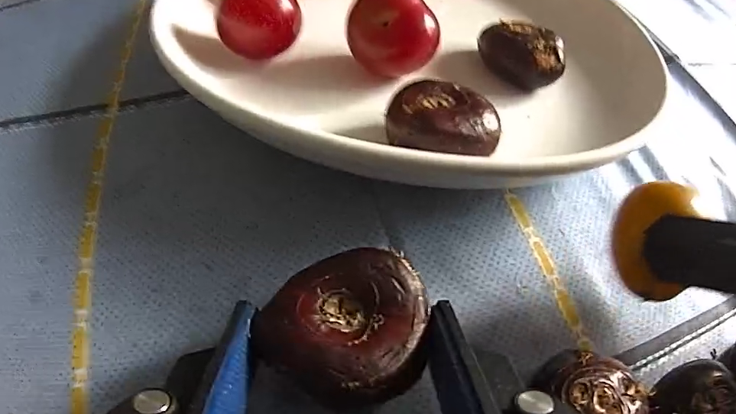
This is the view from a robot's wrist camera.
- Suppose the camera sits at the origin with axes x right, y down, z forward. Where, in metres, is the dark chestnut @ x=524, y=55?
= 0.082, -0.064, 0.193
